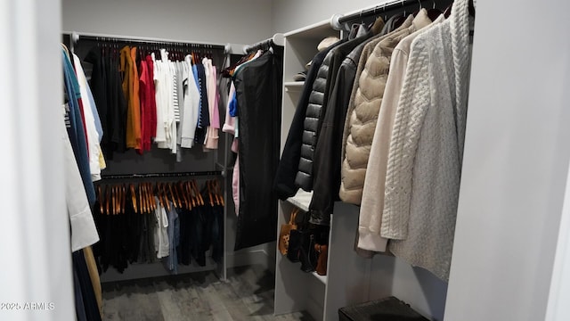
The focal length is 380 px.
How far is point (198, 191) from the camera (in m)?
3.141
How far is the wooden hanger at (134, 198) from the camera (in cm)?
292.7
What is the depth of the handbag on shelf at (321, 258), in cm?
203.7
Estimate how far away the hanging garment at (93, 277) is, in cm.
180.1
